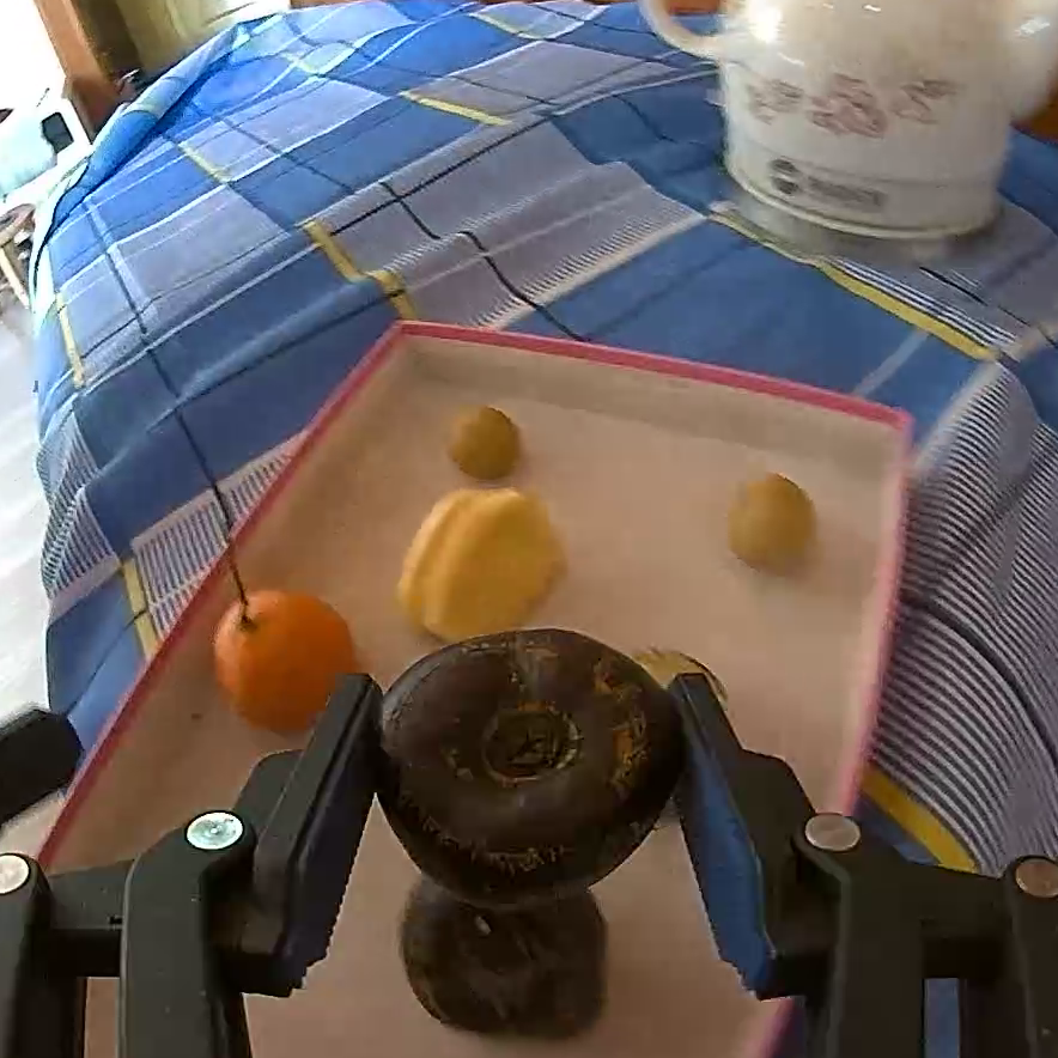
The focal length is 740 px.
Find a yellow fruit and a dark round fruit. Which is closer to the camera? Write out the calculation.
Yellow fruit: at (486, 557), depth ≈ 20.4 cm
Dark round fruit: at (533, 756), depth ≈ 9.7 cm
Compare the depths: 9.7 < 20.4
Closer: dark round fruit
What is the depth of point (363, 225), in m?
0.37
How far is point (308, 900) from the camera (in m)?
0.07
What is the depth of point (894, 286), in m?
0.28
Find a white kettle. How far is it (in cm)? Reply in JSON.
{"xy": [879, 65], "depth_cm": 23.3}
